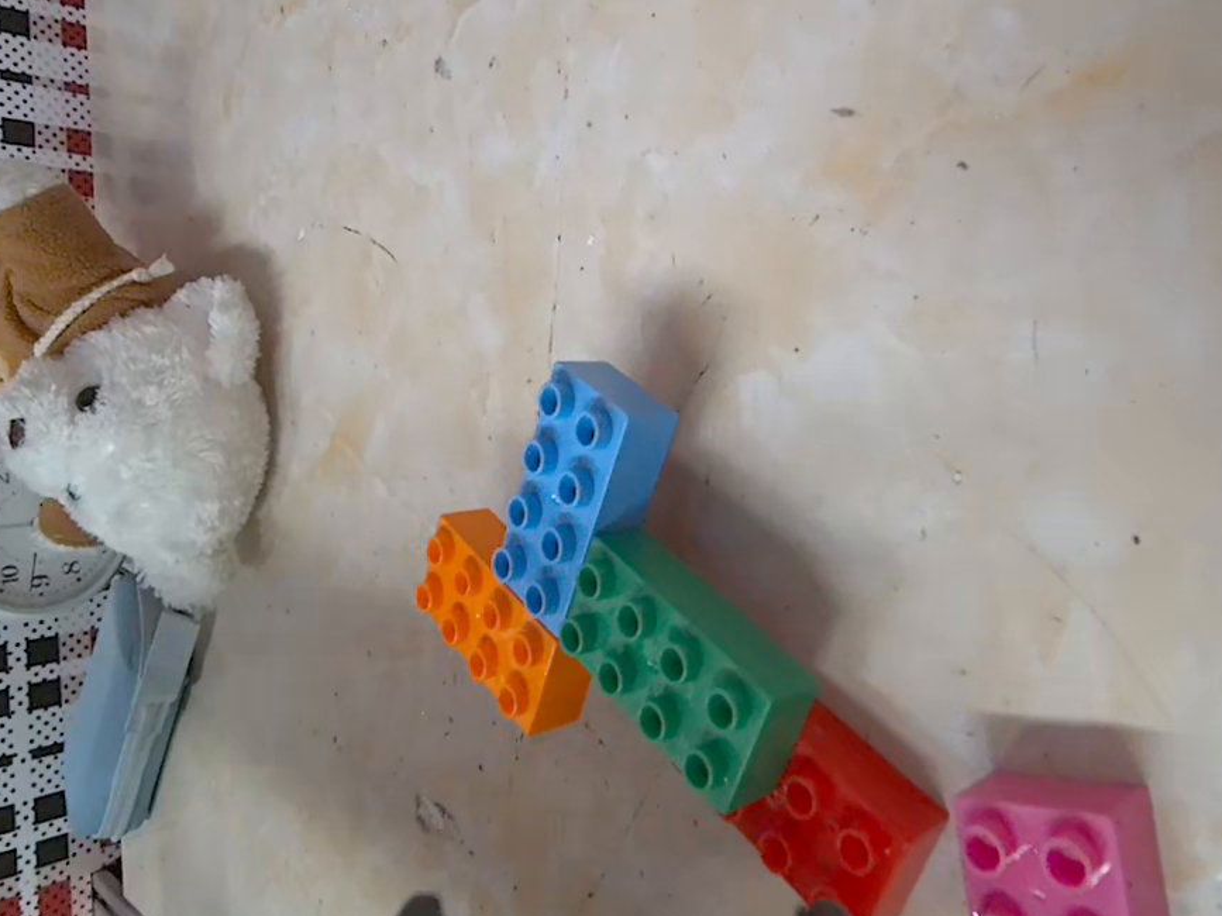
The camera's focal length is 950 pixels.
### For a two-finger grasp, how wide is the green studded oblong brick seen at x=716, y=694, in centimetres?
3.5 centimetres.

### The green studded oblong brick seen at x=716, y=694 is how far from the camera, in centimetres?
21.6 centimetres.

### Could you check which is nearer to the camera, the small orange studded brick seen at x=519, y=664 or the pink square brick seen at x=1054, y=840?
The pink square brick.

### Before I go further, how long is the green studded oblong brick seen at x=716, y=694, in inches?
2.6 inches.

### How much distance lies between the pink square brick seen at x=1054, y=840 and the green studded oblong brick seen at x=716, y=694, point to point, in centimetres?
7.2 centimetres.

